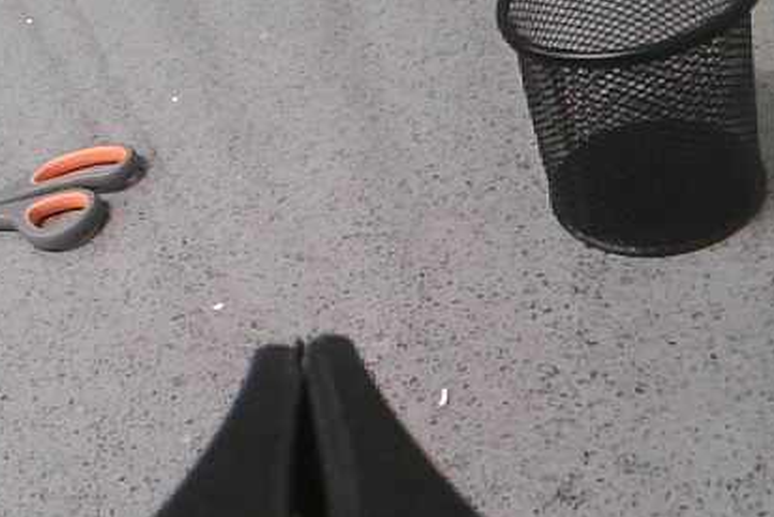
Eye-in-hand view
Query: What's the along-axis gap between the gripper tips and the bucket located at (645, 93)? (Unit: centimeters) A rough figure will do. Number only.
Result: 19
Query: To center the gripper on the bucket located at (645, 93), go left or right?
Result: right
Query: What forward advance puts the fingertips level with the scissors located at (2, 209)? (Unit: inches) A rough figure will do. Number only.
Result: 15
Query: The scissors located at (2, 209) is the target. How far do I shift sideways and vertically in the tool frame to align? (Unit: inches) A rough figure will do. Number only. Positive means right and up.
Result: (-7, -6)
